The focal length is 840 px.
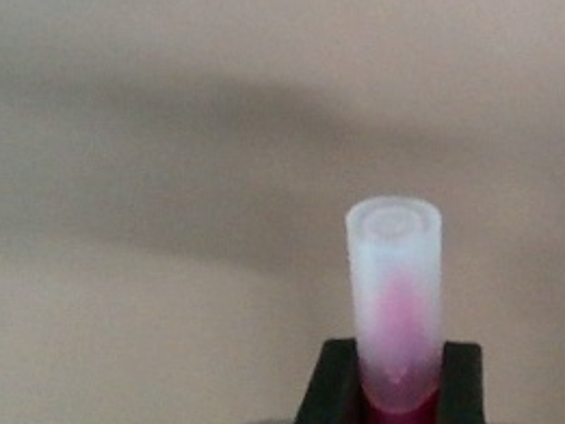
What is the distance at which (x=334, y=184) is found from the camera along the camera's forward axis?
209 millimetres

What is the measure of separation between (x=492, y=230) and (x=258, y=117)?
64 millimetres

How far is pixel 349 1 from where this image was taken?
183mm

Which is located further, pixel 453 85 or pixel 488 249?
pixel 488 249

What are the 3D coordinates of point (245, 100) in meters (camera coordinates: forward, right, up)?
(0.202, -0.008, 0.027)

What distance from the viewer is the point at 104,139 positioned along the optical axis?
21.7cm

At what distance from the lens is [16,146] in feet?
0.733

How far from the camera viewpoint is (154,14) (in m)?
0.196

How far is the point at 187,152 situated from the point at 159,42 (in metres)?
0.029

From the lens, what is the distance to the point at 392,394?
0.150 metres

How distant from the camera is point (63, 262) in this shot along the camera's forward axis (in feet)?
0.788

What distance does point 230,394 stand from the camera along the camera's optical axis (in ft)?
0.830

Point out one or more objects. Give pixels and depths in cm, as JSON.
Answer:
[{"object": "pale cap", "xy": [395, 284], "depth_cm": 13.8}]

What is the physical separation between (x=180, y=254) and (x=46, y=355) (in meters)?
0.056

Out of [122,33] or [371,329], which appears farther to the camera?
[122,33]

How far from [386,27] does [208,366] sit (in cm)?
11.3

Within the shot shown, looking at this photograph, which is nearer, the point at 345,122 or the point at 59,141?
the point at 345,122

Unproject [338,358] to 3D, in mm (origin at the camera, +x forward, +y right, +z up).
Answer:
(158, 11, -26)
